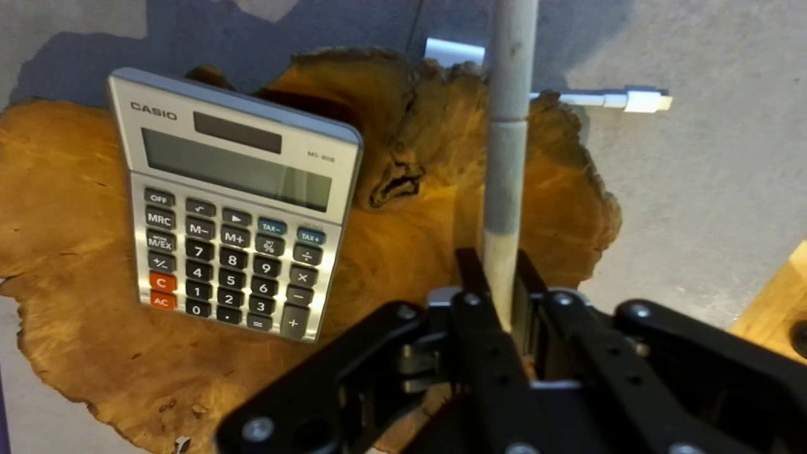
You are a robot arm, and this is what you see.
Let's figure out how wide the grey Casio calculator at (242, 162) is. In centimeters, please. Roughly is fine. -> 10
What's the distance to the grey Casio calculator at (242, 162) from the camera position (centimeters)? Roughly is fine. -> 20
